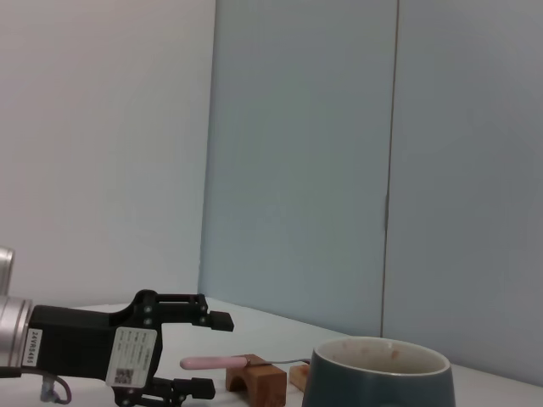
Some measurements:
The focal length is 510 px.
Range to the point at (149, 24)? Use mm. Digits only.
859

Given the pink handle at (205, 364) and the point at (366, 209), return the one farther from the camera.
point at (366, 209)

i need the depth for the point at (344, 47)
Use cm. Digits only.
74.8

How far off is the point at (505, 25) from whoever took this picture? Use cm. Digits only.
59.3

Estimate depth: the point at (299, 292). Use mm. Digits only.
782

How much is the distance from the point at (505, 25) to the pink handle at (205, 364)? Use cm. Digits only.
49.3

